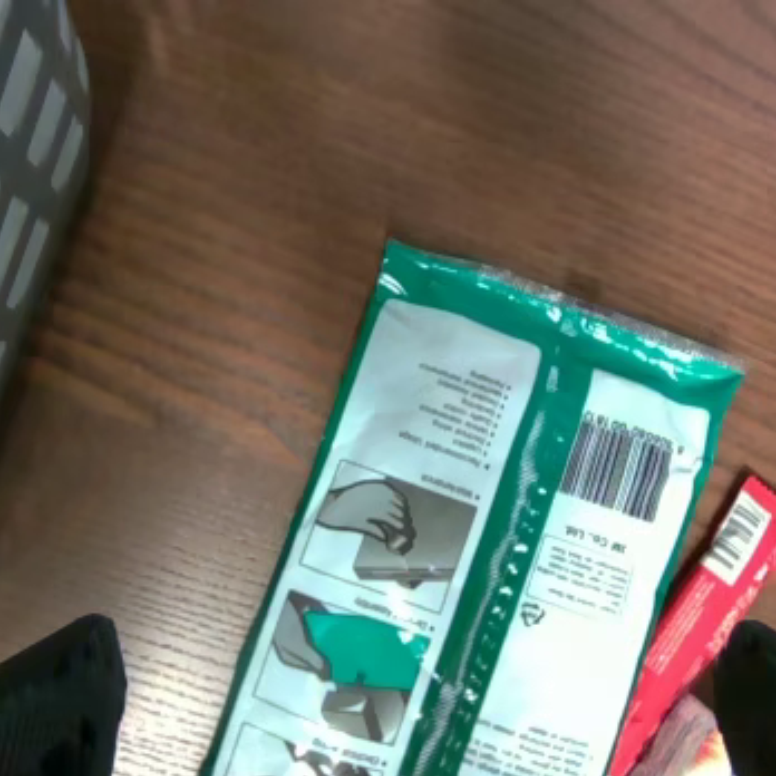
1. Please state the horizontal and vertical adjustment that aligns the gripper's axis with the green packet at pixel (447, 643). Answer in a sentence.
It's 0.4 inches to the right and 4.4 inches down in the gripper's frame.
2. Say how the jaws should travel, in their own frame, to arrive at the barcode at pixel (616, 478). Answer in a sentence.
In the end effector's own frame, reaching the barcode at pixel (616, 478) takes a move of 2.8 inches to the right, 2.6 inches down and 5.9 inches forward.
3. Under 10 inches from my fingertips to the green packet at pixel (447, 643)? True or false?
True
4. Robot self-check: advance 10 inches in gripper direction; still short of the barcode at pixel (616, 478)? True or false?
False
